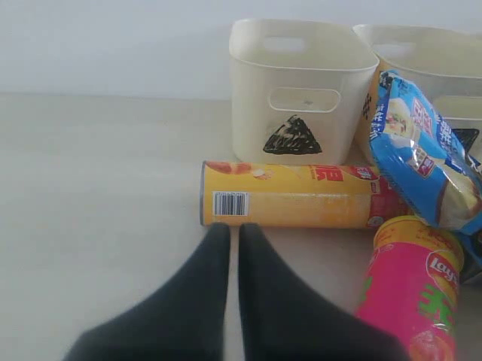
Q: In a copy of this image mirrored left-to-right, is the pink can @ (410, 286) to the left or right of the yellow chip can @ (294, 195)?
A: left
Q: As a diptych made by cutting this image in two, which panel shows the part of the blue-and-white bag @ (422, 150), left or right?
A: right
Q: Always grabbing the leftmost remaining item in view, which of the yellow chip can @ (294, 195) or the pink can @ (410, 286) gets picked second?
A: the pink can
